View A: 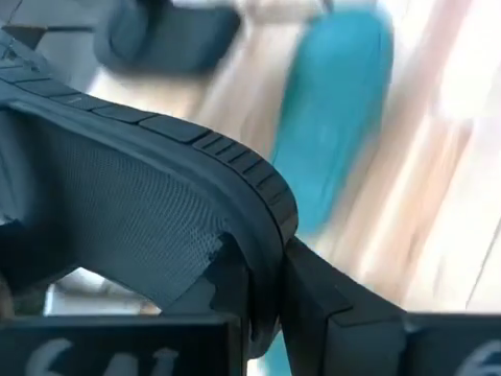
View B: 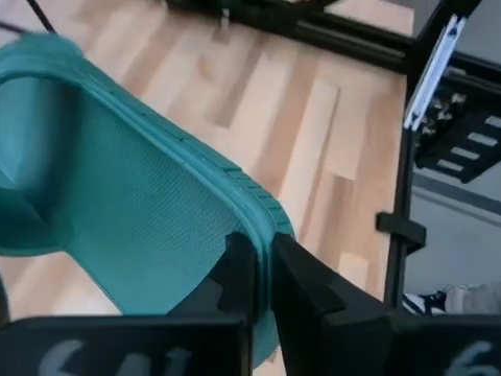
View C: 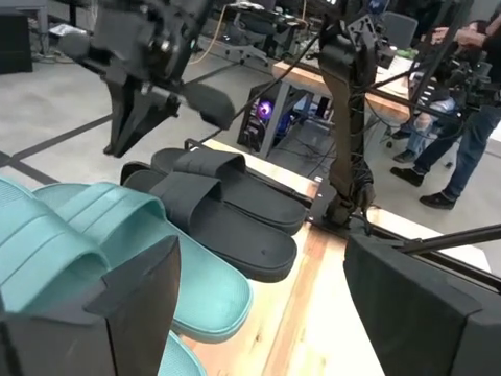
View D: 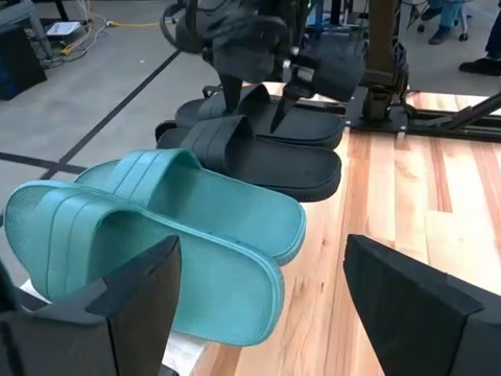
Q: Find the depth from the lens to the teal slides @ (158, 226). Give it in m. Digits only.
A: 0.285
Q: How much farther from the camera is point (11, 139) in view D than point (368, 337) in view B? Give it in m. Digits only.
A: 2.310
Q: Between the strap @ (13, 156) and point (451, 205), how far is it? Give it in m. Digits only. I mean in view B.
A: 1.464
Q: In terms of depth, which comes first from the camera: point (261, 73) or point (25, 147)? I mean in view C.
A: point (25, 147)
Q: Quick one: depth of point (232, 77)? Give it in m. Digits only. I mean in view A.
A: 0.528
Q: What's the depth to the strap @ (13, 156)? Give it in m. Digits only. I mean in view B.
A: 0.172
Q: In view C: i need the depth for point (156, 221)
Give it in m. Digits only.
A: 0.367
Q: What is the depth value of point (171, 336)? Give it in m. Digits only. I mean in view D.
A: 0.280
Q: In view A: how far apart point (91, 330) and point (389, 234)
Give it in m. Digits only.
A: 0.341
